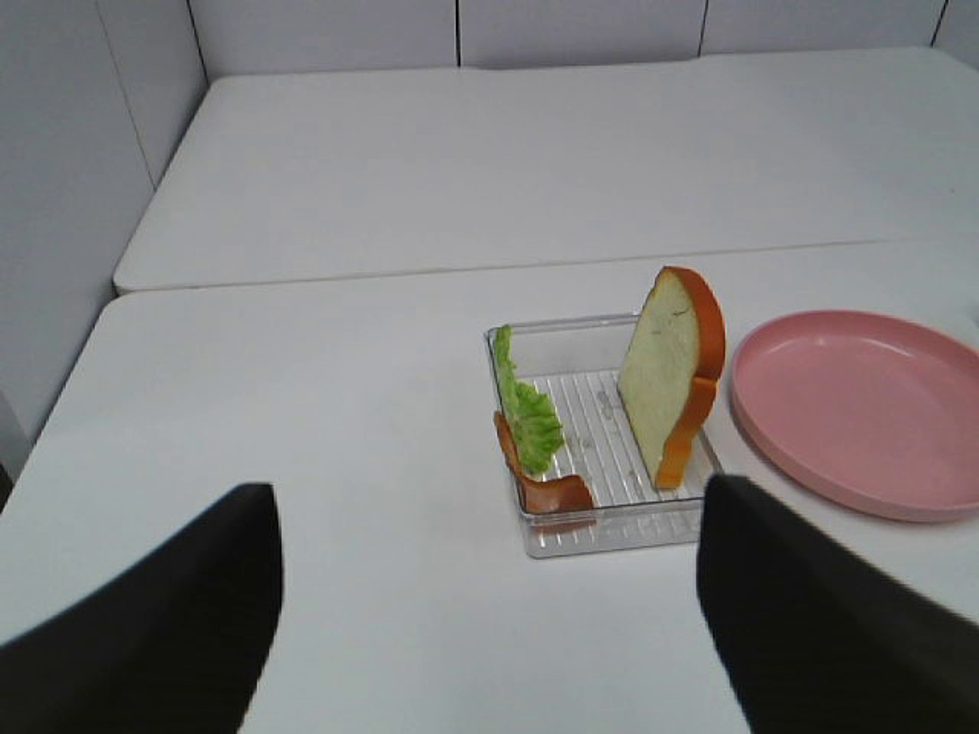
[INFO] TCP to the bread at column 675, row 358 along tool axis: 0.356 metres
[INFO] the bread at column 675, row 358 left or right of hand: Right
